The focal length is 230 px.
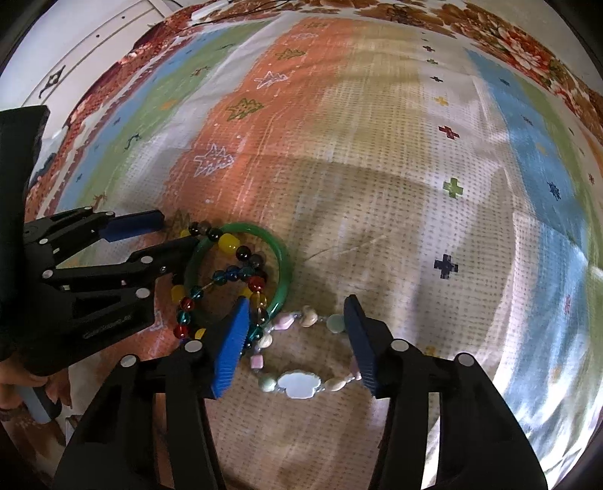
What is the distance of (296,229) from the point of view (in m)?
0.14

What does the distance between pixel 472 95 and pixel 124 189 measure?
1.319ft

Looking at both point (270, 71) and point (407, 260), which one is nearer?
point (407, 260)

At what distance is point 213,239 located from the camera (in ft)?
0.47

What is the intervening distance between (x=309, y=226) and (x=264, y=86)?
18.1cm

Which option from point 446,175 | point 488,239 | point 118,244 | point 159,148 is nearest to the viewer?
point 488,239

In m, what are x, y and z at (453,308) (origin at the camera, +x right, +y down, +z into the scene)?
(0.089, 0.036, 0.111)

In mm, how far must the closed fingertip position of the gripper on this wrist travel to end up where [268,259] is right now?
38

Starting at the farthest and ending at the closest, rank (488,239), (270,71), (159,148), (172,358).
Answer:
(270,71), (159,148), (488,239), (172,358)

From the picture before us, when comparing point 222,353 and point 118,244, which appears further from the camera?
point 118,244

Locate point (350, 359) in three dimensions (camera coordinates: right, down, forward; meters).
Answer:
(0.027, 0.061, 0.114)

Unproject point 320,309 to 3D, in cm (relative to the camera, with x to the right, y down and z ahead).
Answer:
(1.1, 3.5, 12.7)

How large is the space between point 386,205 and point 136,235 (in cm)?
18.4

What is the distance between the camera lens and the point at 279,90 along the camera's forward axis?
0.660 ft

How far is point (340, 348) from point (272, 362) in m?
0.04

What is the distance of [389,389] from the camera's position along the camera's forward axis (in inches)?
2.45

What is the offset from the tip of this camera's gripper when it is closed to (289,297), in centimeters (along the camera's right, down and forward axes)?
(-0.8, -0.7, 0.3)

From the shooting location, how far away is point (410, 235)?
13.0 cm

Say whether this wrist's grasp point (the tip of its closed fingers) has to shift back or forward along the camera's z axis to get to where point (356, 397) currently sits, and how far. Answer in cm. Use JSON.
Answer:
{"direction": "back", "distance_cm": 2.4}

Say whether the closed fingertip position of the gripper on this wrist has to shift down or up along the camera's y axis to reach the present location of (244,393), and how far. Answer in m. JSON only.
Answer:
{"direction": "down", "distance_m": 0.050}

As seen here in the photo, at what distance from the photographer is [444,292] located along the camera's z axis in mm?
116

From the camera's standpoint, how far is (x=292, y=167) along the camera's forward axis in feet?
0.53

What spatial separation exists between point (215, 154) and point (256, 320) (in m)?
0.14

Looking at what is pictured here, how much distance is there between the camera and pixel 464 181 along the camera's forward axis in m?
0.13

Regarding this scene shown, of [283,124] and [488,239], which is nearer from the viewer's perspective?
[488,239]

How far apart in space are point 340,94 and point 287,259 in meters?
0.17

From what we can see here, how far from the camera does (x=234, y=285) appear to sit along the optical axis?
0.461 feet
